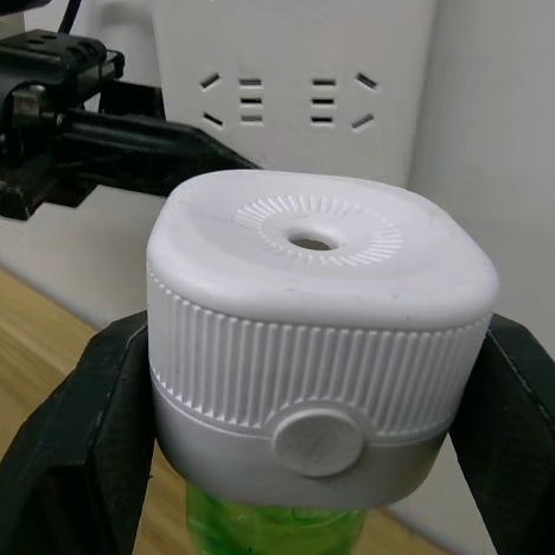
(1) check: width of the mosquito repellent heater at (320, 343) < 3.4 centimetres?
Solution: nope
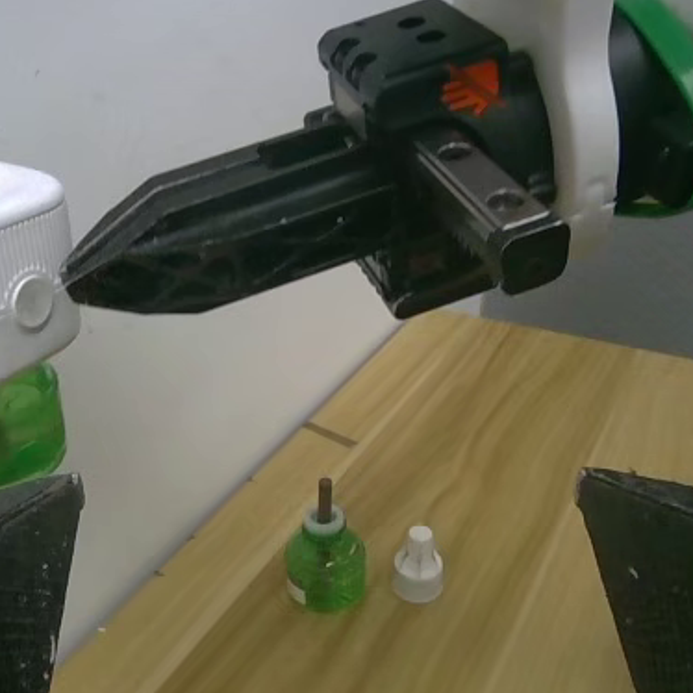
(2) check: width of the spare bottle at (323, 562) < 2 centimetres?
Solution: nope
